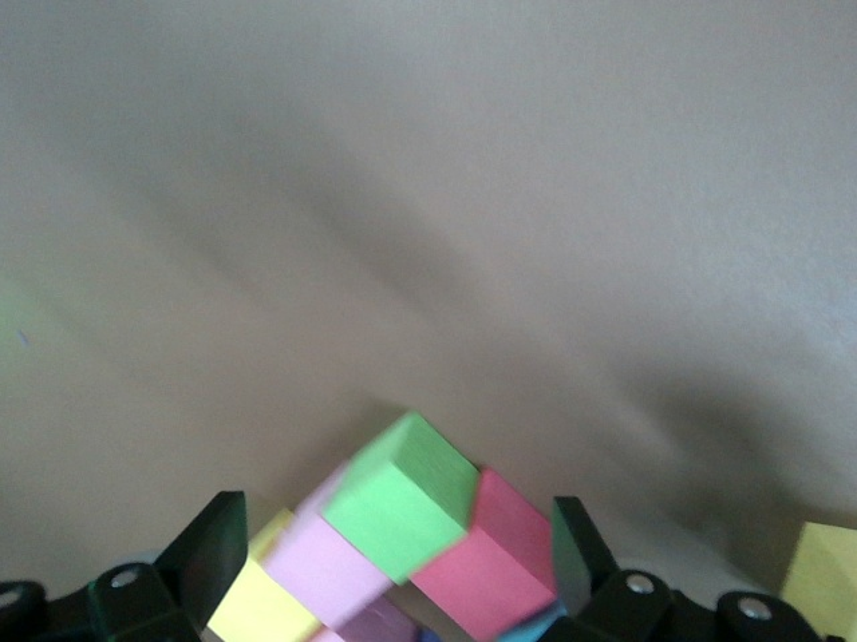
How far off are the gripper fingertips from the green block at (399,496) (cm)? Round it. Number only.
Answer:
12
